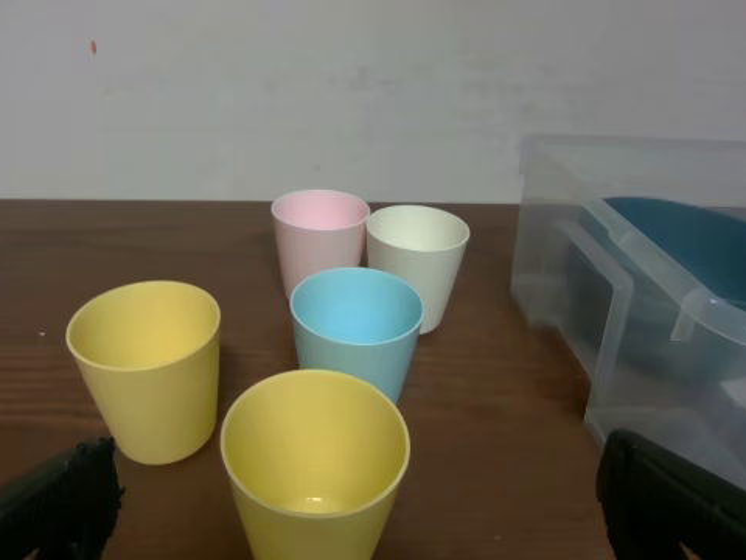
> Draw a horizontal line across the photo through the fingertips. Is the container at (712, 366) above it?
Yes.
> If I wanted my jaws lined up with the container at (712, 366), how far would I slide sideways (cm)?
17.4 cm to the right.
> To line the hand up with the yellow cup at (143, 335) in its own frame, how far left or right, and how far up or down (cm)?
11.9 cm to the left; 8.5 cm down.
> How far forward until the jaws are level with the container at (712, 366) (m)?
~0.126 m.
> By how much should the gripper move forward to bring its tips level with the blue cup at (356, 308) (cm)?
~21.1 cm.
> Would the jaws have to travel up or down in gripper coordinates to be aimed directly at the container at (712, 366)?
Down.
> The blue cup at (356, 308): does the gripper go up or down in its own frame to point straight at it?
Down.
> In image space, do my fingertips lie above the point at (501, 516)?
Yes.
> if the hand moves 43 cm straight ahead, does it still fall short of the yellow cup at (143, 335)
No.
